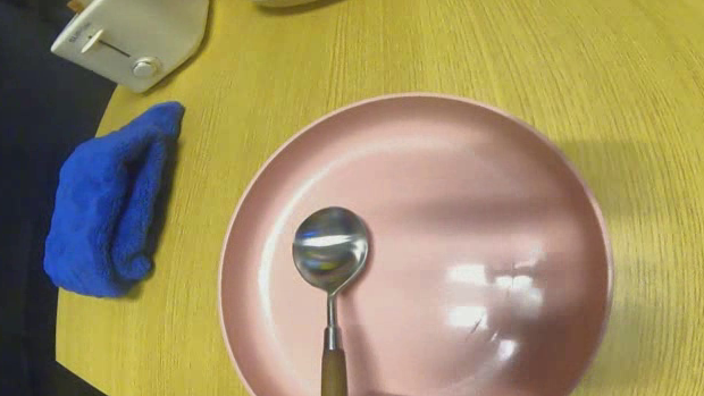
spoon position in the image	[330, 250]
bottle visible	NO.
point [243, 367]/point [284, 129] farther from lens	Point [284, 129].
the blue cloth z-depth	253 mm.
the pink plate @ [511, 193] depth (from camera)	170 mm.
